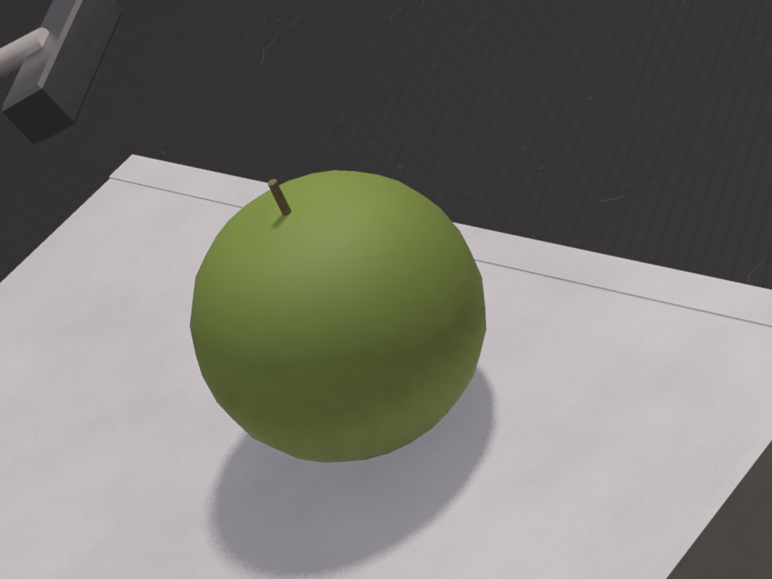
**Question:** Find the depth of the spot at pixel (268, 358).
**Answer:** 569 mm

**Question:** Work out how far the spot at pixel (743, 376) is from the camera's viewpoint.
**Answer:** 582 mm

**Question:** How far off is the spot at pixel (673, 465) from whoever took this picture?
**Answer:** 566 mm

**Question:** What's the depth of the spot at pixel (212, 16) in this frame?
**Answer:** 1613 mm

